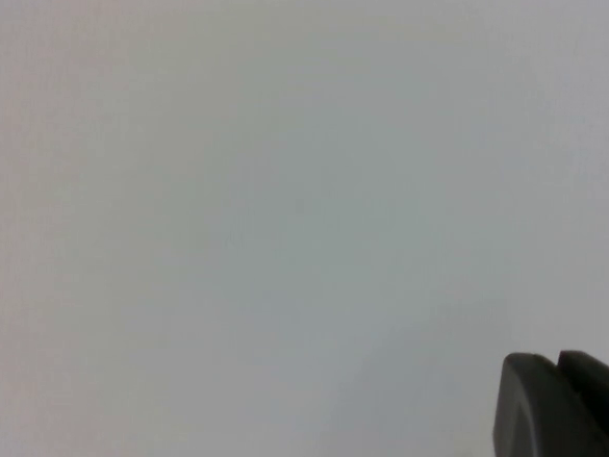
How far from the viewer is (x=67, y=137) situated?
31.2cm

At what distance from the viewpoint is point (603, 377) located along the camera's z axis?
101 millimetres

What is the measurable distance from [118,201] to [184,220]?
35 mm

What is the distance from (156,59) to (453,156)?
16.0 centimetres

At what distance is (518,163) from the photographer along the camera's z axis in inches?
13.49

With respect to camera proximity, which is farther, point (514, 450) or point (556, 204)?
point (556, 204)

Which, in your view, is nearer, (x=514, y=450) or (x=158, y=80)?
(x=514, y=450)

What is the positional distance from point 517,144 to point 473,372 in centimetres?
12.6

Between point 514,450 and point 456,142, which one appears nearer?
point 514,450

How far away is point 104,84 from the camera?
12.49 inches

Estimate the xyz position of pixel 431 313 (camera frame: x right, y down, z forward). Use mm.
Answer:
(68, 46, 337)

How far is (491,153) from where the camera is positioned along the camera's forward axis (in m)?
0.340

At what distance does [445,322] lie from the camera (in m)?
0.339

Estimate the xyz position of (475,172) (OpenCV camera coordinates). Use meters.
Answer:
(0.091, -0.030, 0.338)

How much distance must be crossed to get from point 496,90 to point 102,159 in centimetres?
20.7

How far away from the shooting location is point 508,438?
108 millimetres

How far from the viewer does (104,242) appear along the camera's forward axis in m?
0.320

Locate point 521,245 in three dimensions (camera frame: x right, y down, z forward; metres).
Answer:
(0.117, 0.009, 0.344)

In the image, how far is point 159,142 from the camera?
318mm

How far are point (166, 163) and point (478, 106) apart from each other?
16.6 cm

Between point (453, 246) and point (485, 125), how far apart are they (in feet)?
0.218
